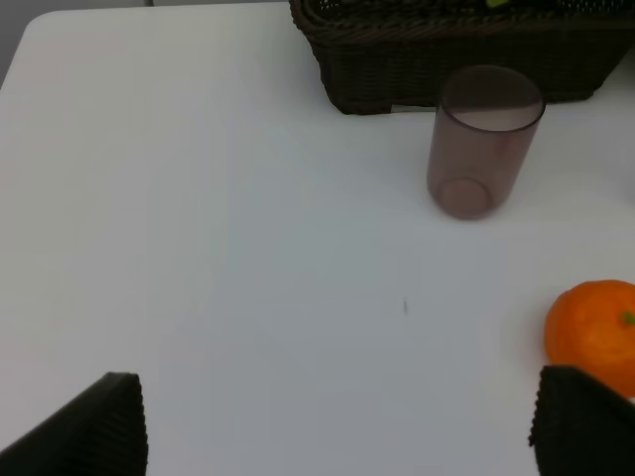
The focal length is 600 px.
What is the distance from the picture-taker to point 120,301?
1.409 ft

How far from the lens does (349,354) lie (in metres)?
0.399

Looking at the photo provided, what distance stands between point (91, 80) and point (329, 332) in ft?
1.195

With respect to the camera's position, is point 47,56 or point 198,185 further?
point 47,56

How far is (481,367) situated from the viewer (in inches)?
15.41

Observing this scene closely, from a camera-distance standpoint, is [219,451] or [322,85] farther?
[322,85]

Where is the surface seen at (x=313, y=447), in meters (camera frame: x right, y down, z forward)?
(-0.001, 0.127, 0.360)

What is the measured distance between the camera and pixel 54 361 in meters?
0.401

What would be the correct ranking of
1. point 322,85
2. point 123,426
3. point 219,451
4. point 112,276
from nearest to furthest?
point 123,426, point 219,451, point 112,276, point 322,85

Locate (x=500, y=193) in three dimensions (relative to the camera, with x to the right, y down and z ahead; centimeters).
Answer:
(13.8, -2.9, 45.0)

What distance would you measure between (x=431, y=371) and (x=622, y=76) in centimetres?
36.4

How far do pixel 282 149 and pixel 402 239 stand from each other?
0.459 ft

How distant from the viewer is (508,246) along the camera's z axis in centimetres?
45.4

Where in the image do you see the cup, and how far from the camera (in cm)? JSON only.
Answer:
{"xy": [483, 139], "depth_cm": 39.3}

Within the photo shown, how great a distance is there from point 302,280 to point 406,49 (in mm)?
194

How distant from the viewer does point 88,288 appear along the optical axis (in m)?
0.437

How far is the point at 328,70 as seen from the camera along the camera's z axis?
498mm

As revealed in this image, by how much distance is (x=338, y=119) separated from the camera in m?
0.549
